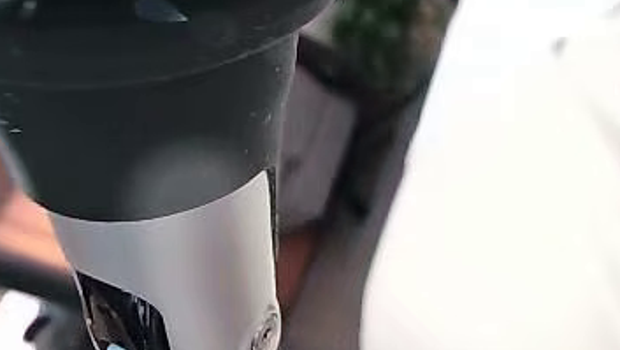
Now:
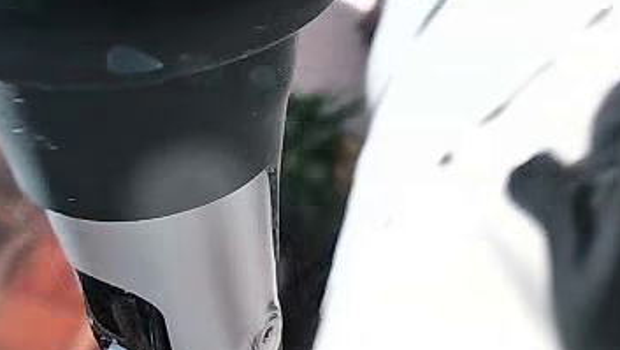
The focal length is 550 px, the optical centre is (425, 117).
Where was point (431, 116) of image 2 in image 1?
out of view
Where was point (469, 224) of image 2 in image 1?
[577, 117]
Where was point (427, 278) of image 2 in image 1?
[522, 160]
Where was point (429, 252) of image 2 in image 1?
[526, 135]
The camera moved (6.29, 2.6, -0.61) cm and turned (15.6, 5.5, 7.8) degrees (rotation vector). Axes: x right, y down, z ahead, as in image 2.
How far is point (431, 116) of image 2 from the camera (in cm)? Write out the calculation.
Same point in image 1: out of view, so can't triangulate
Depth by eye: about 76.9 cm
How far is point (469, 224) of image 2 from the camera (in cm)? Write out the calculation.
Same point in image 1: (577, 117)
Lens distortion: small
Corrected for the turn = (577, 117) rotated by (-15.6, -5.5, -7.8) degrees = (534, 251)
Parallax in x = 534 - 469 = 65 px
Pixels from centre = 534 - 425 = 109 px
Depth = (focal length * move right - pixels from centre * move ahead) / parallax = (550 * 6.29 - 109 * (-0.61)) / 65 = (3459.5 - (-66.49)) / 65 = 3525.99 / 65 = 54.2 cm
